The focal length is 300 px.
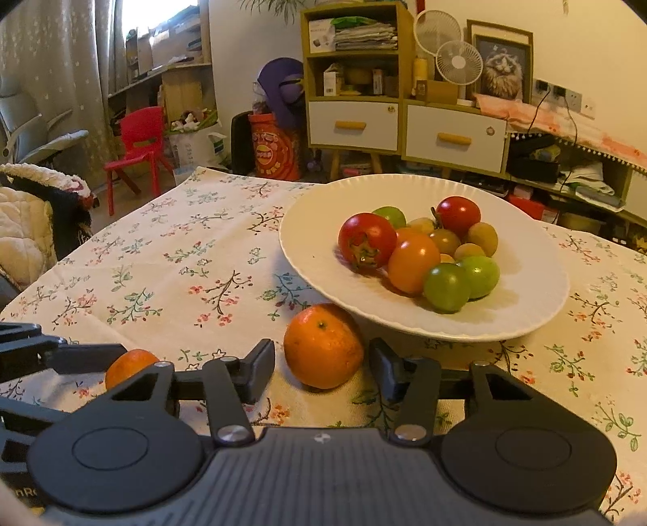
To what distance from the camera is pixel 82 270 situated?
259mm

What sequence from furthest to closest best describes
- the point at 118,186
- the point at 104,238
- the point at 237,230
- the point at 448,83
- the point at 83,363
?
the point at 118,186, the point at 448,83, the point at 104,238, the point at 237,230, the point at 83,363

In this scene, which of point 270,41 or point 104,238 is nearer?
point 104,238

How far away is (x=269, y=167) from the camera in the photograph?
1345 millimetres

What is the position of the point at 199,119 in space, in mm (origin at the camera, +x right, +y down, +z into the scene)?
(-653, -837, 1373)

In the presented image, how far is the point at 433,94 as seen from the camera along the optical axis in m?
0.854

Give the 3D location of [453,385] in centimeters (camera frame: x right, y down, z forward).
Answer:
(4.3, 3.6, 8.6)

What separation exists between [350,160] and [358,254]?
1.108 meters

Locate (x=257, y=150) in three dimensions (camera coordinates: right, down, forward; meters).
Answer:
(-0.304, -0.594, 1.324)

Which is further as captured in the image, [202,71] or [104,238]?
[202,71]

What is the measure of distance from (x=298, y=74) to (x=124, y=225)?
1114 mm

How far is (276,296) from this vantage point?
0.690 ft

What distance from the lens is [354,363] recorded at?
0.142 meters

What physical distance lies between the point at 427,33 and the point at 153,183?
4.630 ft

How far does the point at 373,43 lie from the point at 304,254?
103.7 cm

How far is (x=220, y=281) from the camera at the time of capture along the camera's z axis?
0.230 metres

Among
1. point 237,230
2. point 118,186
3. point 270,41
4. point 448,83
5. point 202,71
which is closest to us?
point 237,230

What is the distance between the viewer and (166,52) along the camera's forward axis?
1484 millimetres

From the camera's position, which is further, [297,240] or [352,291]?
[297,240]

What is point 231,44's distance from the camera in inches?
50.19

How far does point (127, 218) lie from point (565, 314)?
0.505 metres

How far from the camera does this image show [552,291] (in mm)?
146

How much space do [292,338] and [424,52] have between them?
1.270m
